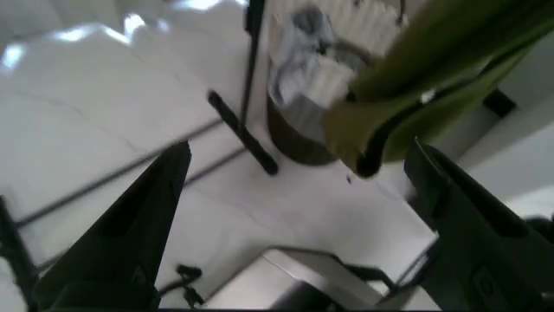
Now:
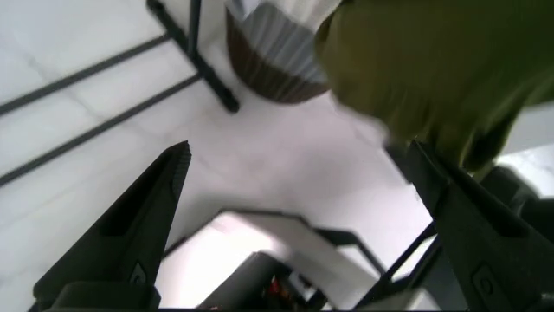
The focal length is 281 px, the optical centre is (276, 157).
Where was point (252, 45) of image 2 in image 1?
[288, 123]
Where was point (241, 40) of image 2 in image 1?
[280, 120]
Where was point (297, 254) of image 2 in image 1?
[333, 286]
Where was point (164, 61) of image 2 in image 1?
[218, 138]
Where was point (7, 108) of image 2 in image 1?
[110, 177]
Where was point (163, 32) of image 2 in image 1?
[218, 117]
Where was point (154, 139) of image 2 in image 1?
[212, 198]
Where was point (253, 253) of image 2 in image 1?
[296, 281]
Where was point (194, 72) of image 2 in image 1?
[241, 145]
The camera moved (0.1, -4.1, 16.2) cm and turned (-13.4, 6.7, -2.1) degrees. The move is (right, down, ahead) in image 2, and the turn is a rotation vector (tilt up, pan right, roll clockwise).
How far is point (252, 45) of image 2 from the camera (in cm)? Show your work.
Same point in image 1: (288, 123)
Lens distortion: small
With the camera's turn undone = (288, 123) rotated by (13.4, -6.7, 2.1) degrees = (257, 53)
Parallax in y = 53 - 45 = 8 px, too small to triangulate
Depth ~ 66.7 cm
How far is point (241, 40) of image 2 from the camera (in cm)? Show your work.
Same point in image 1: (280, 120)
Lens distortion: small
With the camera's turn undone = (280, 120) rotated by (13.4, -6.7, 2.1) degrees = (249, 49)
Parallax in y = 49 - 40 = 9 px, too small to triangulate
Depth ~ 69.2 cm
